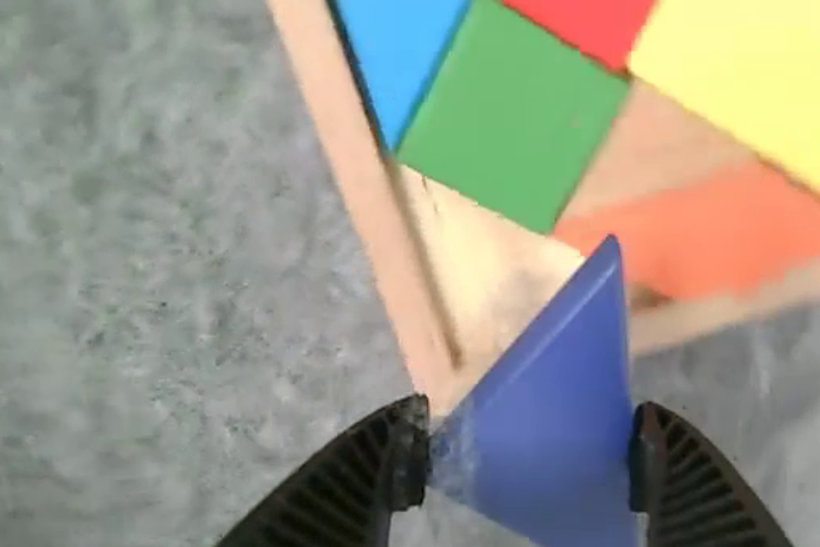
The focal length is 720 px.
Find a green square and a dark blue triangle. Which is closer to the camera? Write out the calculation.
Green square: at (512, 122), depth ≈ 14.5 cm
Dark blue triangle: at (533, 442), depth ≈ 12.3 cm
Compare the depths: 12.3 < 14.5
Closer: dark blue triangle
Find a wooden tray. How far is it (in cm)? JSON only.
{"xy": [462, 275], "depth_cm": 16.2}
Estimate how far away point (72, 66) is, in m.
0.137
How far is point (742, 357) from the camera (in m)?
0.185
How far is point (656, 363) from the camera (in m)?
0.182
